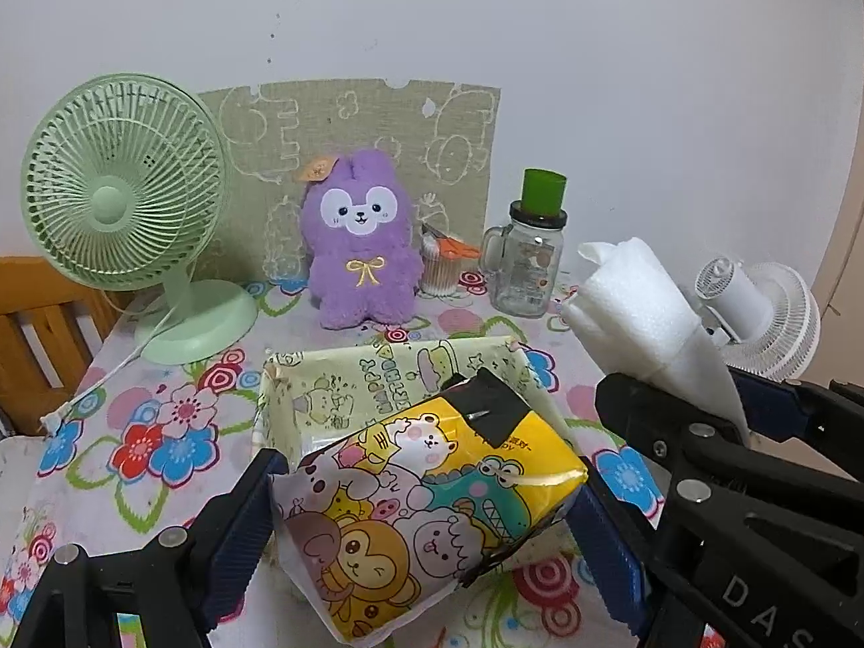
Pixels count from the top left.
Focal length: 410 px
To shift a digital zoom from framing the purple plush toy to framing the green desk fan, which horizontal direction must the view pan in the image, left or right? left
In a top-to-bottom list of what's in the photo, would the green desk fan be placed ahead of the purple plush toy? yes
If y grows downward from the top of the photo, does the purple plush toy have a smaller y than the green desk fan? no
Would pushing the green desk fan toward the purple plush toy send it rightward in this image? yes
